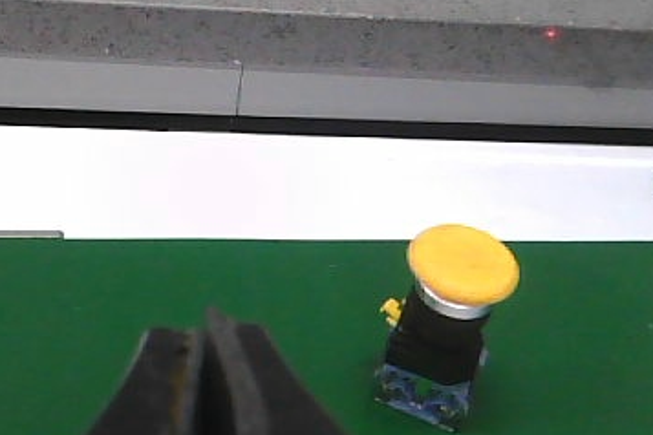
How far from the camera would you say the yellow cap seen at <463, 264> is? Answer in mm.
approx. 318 millimeters

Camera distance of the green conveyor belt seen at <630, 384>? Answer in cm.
approx. 37.3 centimeters

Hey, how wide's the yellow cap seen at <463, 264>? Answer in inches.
approx. 1.5 inches

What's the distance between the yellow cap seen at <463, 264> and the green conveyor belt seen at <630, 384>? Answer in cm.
approx. 11.5 centimeters

